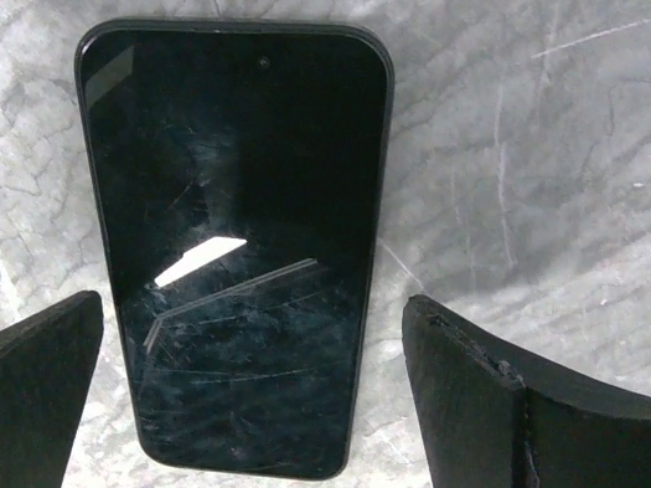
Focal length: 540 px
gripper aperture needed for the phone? Around 7.0 centimetres across.
